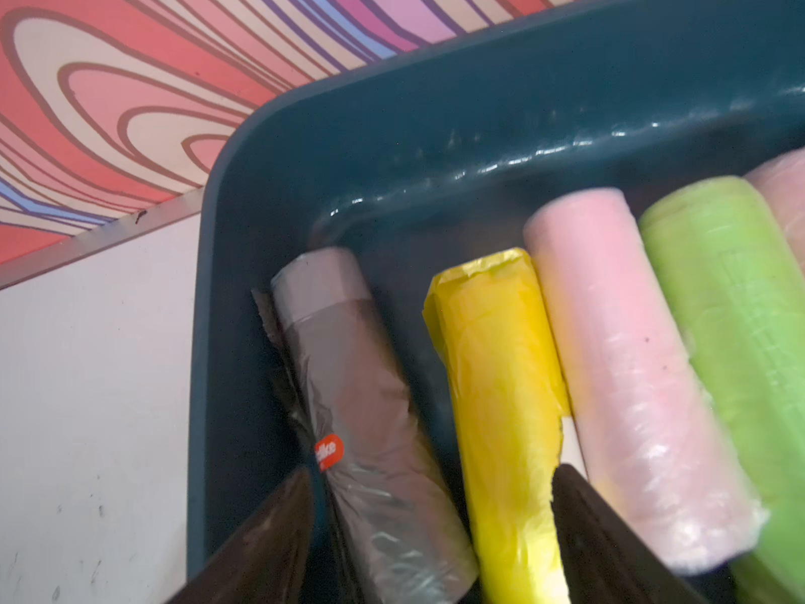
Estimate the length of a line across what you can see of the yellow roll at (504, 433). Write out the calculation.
Physical size: about 4.6 cm
Edges: (459, 443), (570, 419)
Size in the image = sqrt((570 - 459)^2 + (443 - 419)^2) = 114 px
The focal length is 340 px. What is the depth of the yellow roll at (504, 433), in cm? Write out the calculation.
Distance from the camera = focal length * physical size / size in the image = 340 * 4.6 / 114 = 13.7 cm
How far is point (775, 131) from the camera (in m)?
0.186
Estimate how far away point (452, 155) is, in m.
0.193
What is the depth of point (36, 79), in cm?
18.4
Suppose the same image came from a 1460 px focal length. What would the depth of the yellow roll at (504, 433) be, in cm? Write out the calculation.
Distance from the camera = focal length * physical size / size in the image = 1460 * 4.6 / 114 = 58.9 cm
